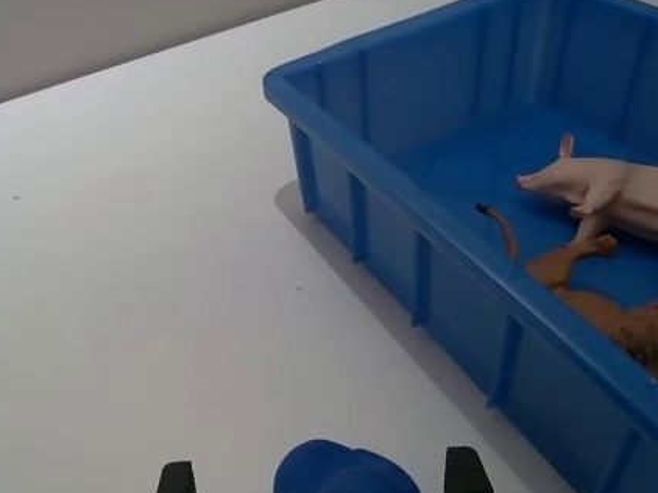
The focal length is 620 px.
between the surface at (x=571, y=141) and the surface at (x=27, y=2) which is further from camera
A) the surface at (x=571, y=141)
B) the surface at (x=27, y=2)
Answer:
B
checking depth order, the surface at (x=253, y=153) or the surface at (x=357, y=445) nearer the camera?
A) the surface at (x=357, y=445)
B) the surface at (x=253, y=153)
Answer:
A
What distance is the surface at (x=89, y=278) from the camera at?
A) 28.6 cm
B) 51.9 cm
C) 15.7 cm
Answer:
A
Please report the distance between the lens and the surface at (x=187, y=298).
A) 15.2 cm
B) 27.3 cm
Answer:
B
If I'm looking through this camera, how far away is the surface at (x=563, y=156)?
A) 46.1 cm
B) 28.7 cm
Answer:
B
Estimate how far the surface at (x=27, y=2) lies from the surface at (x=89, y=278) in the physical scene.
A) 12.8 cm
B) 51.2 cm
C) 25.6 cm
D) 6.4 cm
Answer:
C
